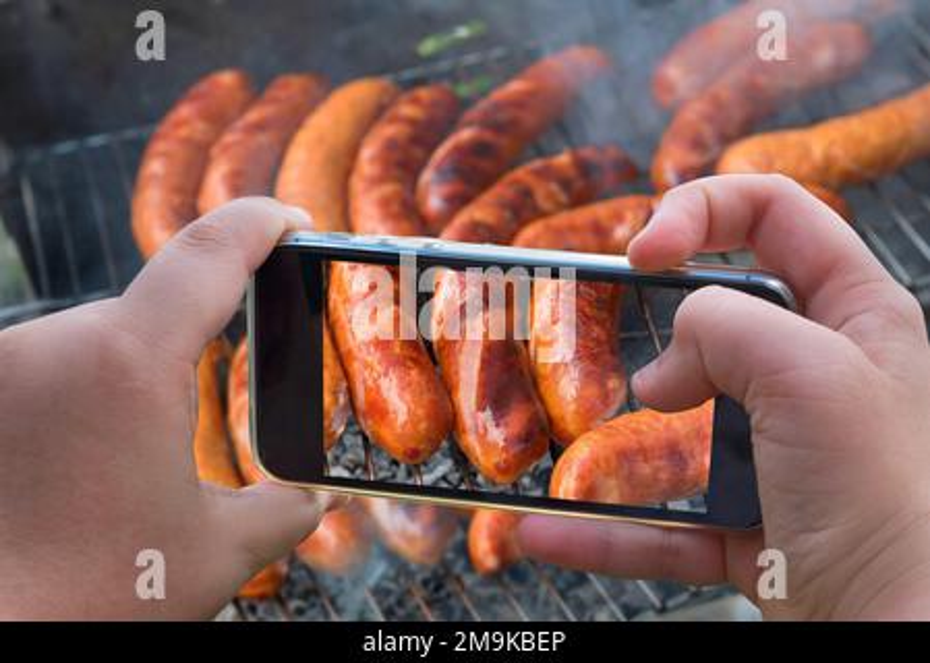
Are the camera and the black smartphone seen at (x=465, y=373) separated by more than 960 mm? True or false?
false
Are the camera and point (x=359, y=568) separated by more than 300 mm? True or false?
true
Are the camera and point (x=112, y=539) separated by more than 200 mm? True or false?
true
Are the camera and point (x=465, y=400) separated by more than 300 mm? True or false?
true
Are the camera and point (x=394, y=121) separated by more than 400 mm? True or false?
true
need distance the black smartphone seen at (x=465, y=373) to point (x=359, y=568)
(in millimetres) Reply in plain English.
Straight-line distance, the black smartphone seen at (x=465, y=373) to point (x=359, y=568): 145 mm.
